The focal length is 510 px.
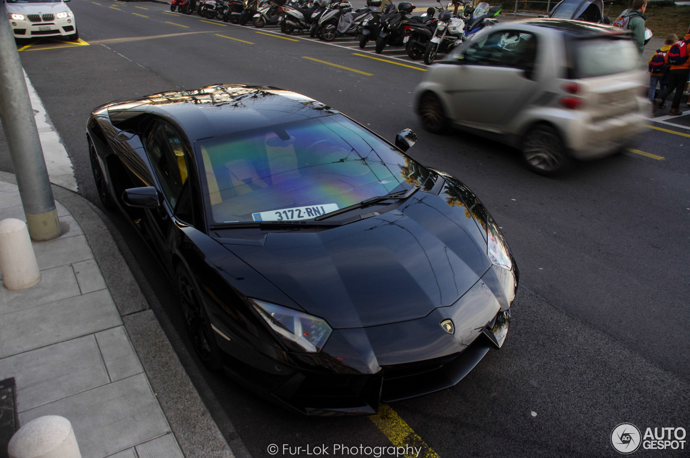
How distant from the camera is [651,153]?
705 centimetres

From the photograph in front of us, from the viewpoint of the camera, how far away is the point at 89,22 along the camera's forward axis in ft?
74.5

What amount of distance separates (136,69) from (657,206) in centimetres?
1153

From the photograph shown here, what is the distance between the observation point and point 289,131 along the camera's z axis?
3.69 meters

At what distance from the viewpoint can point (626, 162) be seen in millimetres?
6684

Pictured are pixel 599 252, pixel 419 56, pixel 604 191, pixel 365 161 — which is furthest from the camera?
pixel 419 56

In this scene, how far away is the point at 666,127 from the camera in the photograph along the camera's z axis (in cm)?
841

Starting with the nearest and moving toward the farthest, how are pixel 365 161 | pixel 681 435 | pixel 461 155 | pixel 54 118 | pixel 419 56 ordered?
pixel 681 435 → pixel 365 161 → pixel 461 155 → pixel 54 118 → pixel 419 56

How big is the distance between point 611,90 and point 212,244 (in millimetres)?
5153

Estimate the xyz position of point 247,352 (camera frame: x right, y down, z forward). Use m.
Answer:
(-0.52, 0.66, 2.69)

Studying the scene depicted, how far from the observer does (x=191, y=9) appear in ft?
94.4

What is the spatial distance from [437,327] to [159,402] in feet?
5.46

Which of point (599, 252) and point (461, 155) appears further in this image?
point (461, 155)

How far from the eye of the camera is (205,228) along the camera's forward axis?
3.13m

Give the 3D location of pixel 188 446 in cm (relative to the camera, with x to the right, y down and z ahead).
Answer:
(-82, 115, 268)

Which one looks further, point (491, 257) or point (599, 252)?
point (599, 252)

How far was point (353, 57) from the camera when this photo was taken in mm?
14945

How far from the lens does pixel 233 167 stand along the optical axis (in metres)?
3.38

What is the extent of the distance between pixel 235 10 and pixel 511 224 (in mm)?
22561

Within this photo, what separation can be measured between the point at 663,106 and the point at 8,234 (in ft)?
35.7

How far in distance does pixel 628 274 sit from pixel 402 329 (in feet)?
8.61

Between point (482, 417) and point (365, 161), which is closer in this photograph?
point (482, 417)

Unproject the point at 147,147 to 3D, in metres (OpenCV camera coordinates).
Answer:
(-1.59, -0.65, 4.09)
